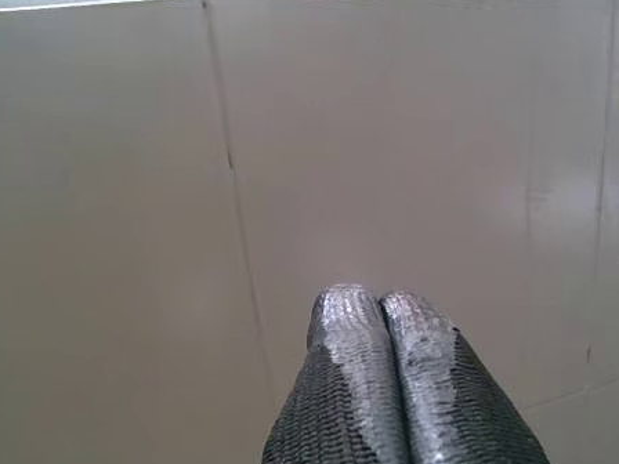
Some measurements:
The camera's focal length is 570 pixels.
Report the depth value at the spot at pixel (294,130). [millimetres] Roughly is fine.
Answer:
It's about 244 mm away.
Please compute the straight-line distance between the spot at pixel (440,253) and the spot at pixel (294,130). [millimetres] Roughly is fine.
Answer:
Straight line: 98 mm.
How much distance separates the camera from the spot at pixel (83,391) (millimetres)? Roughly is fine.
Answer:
259 mm from the camera.
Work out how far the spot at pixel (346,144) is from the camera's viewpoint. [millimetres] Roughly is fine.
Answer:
Maybe 251 mm.
